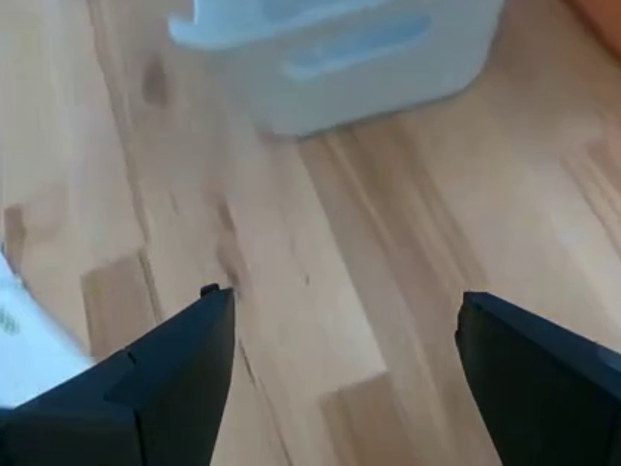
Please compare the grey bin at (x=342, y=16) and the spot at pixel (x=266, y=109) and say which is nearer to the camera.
grey bin at (x=342, y=16)
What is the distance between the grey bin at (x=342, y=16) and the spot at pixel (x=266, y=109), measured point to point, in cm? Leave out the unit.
6.4
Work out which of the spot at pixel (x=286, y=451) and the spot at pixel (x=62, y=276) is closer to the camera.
spot at pixel (x=286, y=451)
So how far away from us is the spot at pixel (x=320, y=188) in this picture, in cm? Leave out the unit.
23.6
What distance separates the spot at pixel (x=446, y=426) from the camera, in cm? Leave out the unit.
18.6
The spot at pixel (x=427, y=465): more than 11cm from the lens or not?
Yes.
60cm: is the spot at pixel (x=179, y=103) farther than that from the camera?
No.
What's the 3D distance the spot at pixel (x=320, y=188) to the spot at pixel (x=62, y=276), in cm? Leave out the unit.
14.6
